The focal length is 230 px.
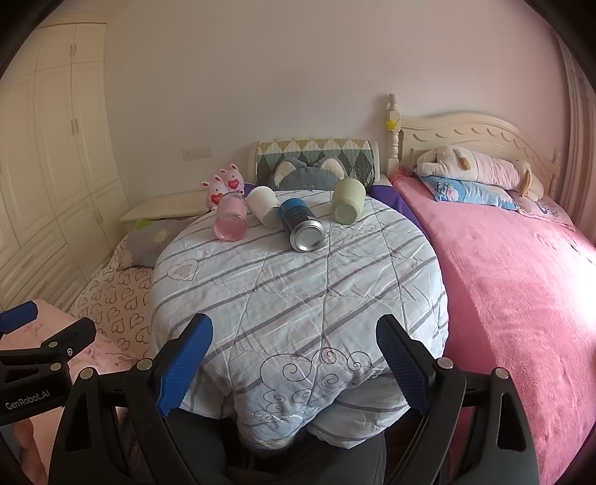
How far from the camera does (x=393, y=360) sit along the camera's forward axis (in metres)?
0.091

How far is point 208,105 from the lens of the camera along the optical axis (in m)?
1.221

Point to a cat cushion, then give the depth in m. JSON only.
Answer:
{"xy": [306, 173], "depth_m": 1.087}

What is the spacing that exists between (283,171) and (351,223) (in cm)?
77.9

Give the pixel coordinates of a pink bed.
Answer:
(522, 280)

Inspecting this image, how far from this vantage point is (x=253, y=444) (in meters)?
0.306

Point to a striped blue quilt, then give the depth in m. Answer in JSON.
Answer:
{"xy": [298, 299], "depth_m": 0.310}

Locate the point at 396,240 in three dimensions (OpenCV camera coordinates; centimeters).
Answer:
(19.8, -2.9, 41.1)

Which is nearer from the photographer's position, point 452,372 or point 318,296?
point 452,372

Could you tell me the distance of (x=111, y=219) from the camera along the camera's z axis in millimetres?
1568

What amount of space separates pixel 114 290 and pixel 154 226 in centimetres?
45.4

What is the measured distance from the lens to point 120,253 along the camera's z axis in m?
1.259

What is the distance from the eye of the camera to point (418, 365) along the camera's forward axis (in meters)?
0.070

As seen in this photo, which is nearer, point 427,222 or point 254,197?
point 254,197

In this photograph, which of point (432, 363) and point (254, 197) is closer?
point (432, 363)

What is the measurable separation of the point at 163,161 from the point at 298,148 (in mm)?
1103

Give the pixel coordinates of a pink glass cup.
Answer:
(231, 220)

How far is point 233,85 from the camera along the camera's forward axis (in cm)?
113.0

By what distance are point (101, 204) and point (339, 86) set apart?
2044 mm

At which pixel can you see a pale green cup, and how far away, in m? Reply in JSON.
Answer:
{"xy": [347, 201], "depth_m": 0.452}

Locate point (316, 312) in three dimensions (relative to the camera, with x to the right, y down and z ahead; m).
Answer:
(0.030, 0.072, 0.287)

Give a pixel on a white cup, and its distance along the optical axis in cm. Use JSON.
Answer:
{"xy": [263, 205], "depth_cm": 47.6}

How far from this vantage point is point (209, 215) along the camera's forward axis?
1.893ft
